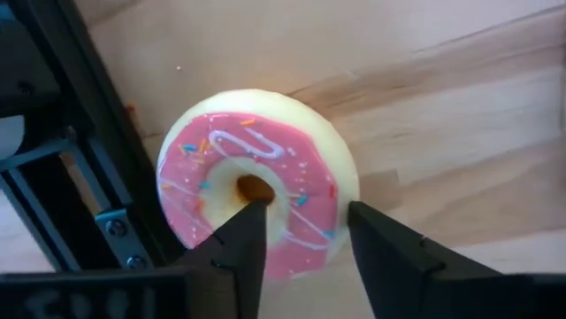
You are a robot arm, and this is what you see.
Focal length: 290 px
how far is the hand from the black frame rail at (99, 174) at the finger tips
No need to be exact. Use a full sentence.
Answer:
The black frame rail at (99, 174) lies roughly 10 cm from the fingertips.
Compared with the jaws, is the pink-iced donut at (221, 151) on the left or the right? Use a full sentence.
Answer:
Relative to the end effector, the pink-iced donut at (221, 151) falls on the left.
